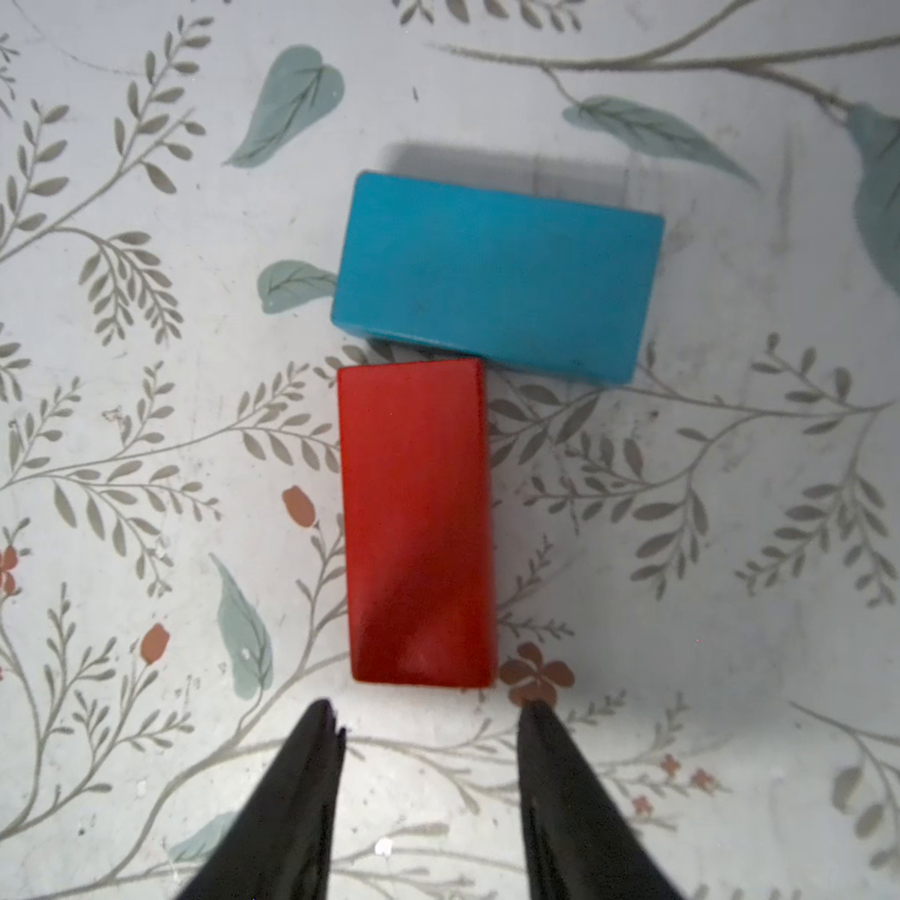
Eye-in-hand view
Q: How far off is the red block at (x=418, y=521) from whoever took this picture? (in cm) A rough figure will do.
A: Around 10 cm
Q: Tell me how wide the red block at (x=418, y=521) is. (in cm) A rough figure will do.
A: Around 3 cm
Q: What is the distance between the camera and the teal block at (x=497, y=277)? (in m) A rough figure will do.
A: Around 0.10 m
